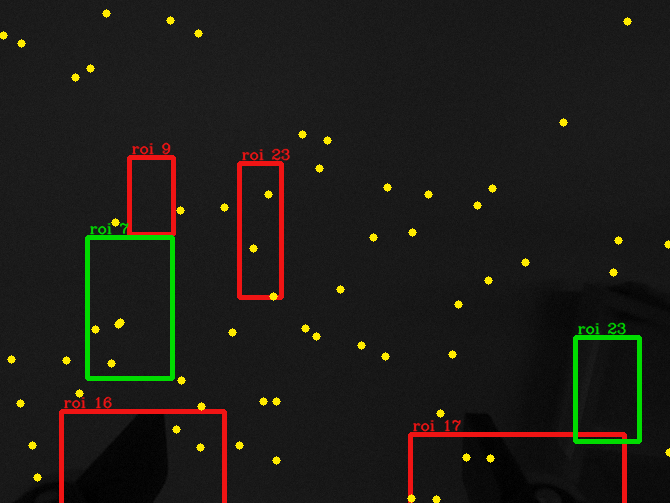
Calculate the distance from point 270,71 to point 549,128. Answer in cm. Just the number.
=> 31.3
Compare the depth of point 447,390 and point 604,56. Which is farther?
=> point 447,390
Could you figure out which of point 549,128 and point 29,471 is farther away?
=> point 29,471
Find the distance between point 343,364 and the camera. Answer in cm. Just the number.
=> 62.0
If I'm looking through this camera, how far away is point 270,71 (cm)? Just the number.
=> 55.9
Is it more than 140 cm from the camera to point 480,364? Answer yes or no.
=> no
